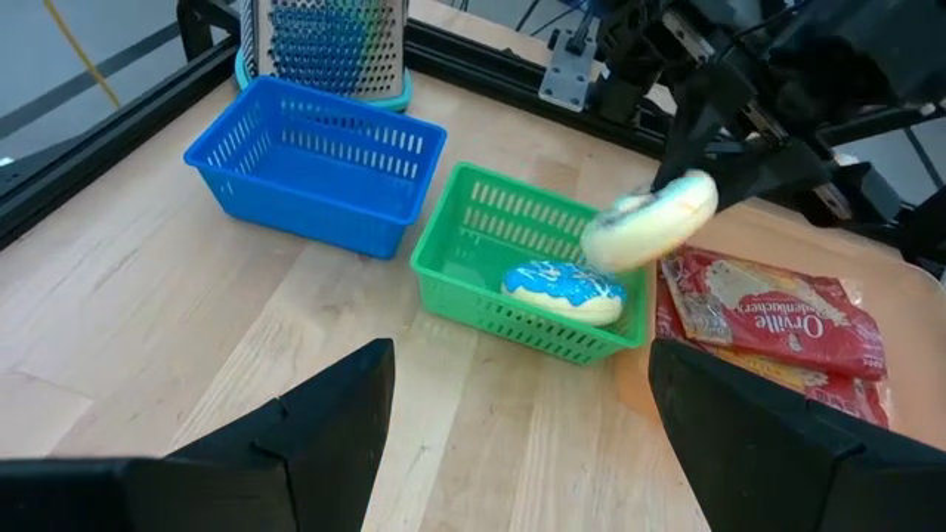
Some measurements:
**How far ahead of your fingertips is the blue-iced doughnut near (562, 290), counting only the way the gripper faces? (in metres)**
Around 0.181 metres to go.

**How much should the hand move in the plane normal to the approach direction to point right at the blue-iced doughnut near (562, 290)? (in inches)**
It's 1.7 inches to the right and 2.3 inches down.

